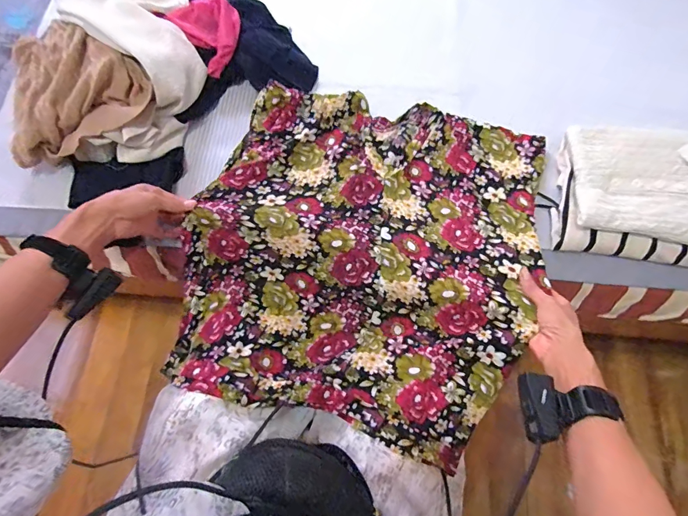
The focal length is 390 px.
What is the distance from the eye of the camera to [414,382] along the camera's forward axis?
54.6 cm

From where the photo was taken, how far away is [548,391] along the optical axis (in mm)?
439

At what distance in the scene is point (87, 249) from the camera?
464 mm

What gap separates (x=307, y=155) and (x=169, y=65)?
255 mm

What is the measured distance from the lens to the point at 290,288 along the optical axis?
638 millimetres

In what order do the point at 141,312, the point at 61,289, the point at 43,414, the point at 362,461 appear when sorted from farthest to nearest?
the point at 141,312
the point at 362,461
the point at 61,289
the point at 43,414

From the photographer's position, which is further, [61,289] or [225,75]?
[225,75]

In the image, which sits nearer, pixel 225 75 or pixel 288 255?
pixel 288 255

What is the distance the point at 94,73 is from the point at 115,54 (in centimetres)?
4.3

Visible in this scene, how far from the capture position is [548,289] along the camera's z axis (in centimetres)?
55.0

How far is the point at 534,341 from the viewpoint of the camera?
52.2cm

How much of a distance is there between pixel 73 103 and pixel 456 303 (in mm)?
642

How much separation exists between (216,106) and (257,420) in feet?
1.762

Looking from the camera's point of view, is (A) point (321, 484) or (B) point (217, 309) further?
(B) point (217, 309)

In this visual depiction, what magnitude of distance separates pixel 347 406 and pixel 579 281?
407 millimetres

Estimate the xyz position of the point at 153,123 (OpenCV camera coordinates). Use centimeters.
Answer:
(-30.1, -21.2, 61.0)

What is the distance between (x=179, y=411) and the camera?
1.688 feet

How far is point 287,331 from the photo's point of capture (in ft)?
2.013

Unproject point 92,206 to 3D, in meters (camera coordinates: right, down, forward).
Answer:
(-0.308, -0.063, 0.472)

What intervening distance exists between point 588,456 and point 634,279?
361 mm

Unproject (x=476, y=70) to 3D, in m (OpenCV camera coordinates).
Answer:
(0.256, -0.364, 0.770)

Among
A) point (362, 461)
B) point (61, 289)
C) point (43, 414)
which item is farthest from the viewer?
point (362, 461)

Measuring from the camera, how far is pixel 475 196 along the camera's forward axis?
0.646m
